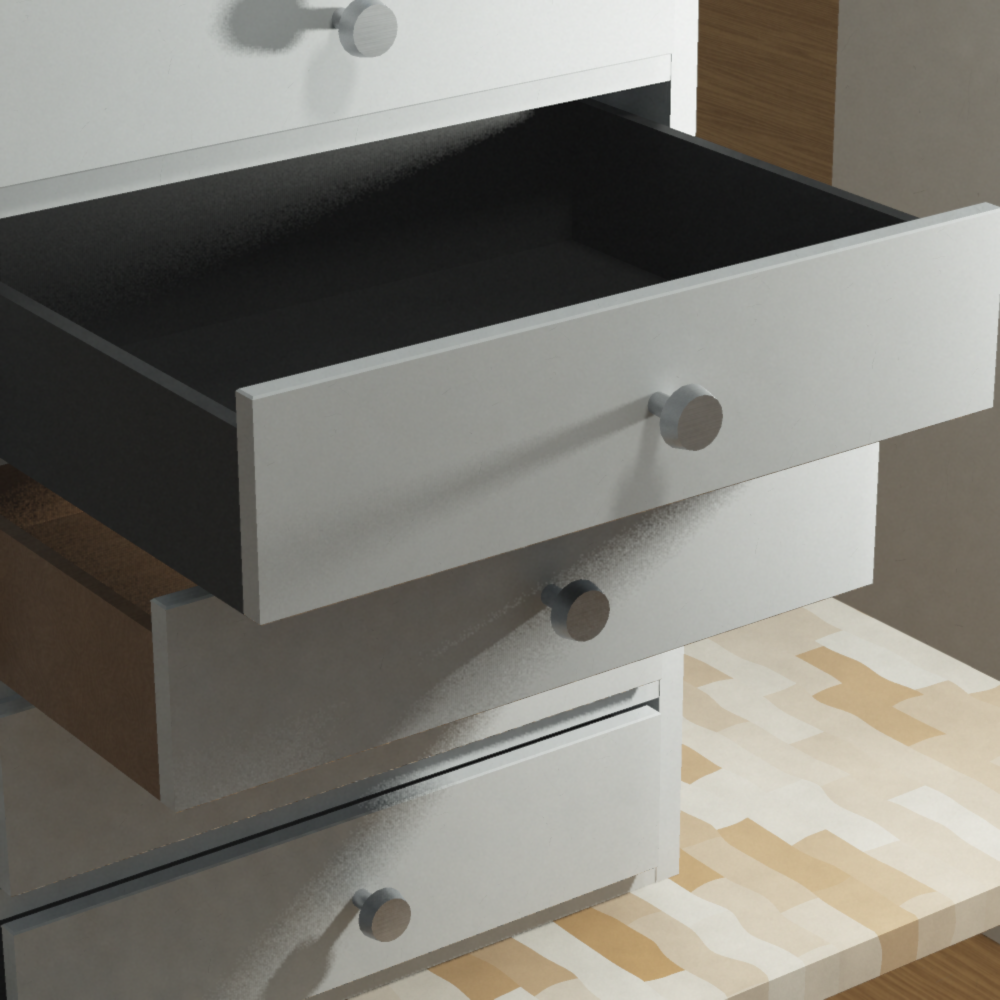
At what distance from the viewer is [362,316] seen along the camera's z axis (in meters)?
1.557

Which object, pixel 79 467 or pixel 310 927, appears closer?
pixel 79 467

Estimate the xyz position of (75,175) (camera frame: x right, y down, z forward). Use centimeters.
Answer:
(-18.6, -14.2, 140.9)

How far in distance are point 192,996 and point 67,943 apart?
0.085 meters

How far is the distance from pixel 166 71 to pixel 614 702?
0.472 m

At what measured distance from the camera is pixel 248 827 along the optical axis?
158.7cm

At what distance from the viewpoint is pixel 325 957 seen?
1628 millimetres

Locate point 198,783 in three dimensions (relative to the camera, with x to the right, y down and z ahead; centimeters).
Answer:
(-12.6, 11.8, 133.8)

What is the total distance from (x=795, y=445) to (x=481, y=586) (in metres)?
0.149

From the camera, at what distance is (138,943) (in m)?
1.553

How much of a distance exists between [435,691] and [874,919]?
43.2 cm

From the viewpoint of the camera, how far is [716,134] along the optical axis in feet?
19.322

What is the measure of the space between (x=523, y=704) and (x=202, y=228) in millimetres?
308

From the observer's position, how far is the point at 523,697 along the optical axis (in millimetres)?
1433

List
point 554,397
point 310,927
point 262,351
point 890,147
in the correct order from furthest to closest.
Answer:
point 890,147 > point 310,927 > point 262,351 > point 554,397

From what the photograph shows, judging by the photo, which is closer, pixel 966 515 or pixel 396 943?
pixel 396 943

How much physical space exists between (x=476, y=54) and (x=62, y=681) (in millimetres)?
354

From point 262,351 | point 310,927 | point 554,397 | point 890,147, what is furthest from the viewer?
point 890,147

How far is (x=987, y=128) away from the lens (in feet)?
9.782

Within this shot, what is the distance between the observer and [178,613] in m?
1.304

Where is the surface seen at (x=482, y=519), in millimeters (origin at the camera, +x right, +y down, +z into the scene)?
(-7, 8, 1287)

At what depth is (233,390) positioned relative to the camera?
1466 mm

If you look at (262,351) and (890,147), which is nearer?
(262,351)
